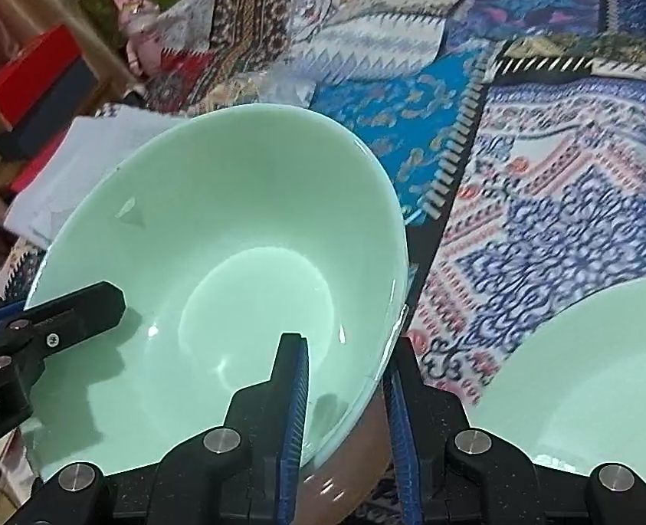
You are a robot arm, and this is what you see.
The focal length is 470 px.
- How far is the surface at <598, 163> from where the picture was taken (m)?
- ~0.249 m
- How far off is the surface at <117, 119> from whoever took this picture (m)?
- ~0.724 m
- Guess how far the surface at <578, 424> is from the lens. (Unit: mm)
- ~174 mm
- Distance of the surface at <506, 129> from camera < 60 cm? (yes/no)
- yes
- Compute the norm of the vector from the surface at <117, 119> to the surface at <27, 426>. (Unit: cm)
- ~71.2 cm
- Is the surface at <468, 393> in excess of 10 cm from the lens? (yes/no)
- yes
